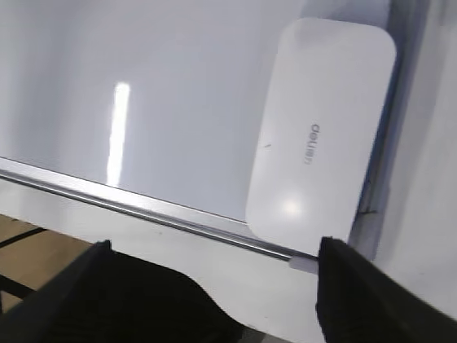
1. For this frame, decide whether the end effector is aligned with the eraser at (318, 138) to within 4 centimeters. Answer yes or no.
No
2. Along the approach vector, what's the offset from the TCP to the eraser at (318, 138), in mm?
112 millimeters
